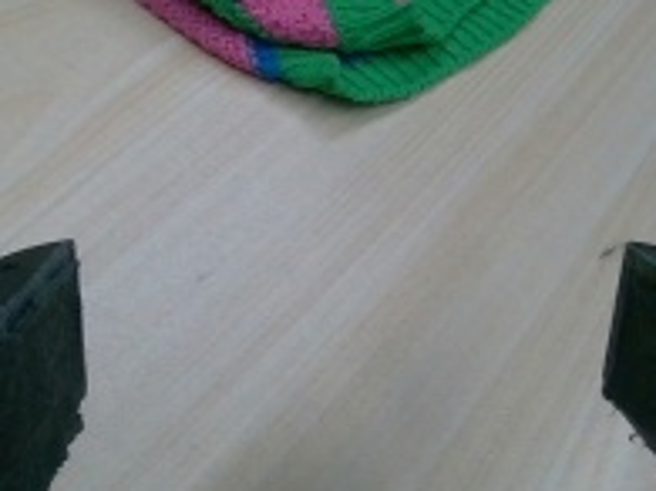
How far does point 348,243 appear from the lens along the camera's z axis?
177 mm

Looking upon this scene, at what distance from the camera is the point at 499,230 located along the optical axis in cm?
18.8

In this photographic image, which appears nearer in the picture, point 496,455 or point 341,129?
point 496,455

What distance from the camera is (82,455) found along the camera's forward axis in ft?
0.45

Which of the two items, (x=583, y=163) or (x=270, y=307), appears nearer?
(x=270, y=307)

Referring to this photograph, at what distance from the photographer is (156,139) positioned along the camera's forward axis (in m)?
0.18

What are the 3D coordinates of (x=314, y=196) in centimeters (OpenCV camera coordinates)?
(-0.4, -1.2, 18.3)

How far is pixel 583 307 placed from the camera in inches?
7.08

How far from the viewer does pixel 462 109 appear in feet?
0.69

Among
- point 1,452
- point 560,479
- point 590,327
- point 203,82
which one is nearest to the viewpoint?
point 1,452

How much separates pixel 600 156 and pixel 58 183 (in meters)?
0.15

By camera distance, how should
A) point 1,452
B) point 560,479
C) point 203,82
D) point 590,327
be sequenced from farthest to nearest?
point 203,82, point 590,327, point 560,479, point 1,452

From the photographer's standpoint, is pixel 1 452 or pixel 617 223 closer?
pixel 1 452

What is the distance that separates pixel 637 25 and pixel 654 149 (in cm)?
5.6

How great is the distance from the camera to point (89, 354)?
0.487ft

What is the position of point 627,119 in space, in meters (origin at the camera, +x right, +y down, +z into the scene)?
(0.088, -0.037, 0.220)

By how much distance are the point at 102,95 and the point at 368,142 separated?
71 mm

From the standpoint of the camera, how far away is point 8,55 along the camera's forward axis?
19.0cm

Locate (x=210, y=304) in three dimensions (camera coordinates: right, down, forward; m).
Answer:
(-0.026, 0.013, 0.161)

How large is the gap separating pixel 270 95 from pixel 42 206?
2.69 inches

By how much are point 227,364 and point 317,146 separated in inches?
2.62

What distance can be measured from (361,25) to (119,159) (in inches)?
2.93

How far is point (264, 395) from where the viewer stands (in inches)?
5.99
